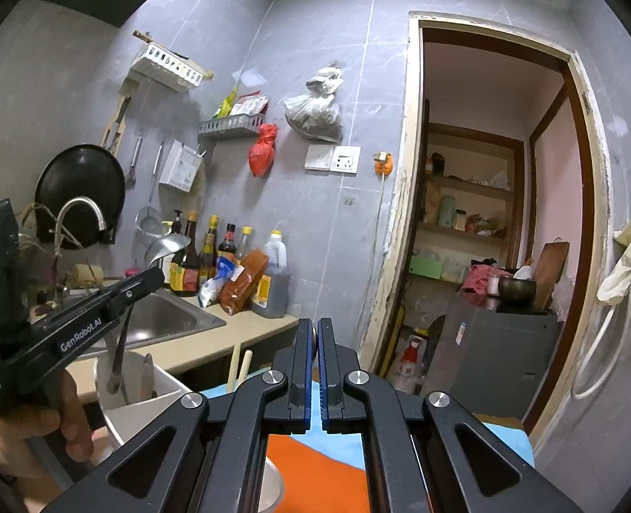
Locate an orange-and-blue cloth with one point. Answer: (313, 467)
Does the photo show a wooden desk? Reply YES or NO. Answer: NO.
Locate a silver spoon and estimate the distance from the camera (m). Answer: (167, 246), 0.19 m
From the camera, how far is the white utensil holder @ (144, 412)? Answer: The distance from the camera to the white utensil holder @ (144, 412) is 0.14 m.
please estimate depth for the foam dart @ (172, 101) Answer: I can't answer that: there isn't a foam dart in the photo.
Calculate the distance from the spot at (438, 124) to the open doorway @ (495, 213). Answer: Measured in 3D, the distance from the spot at (438, 124) to the open doorway @ (495, 213) is 0.84 m.
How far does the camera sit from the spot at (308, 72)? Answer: The z-distance from the camera to the spot at (308, 72) is 0.80 m.
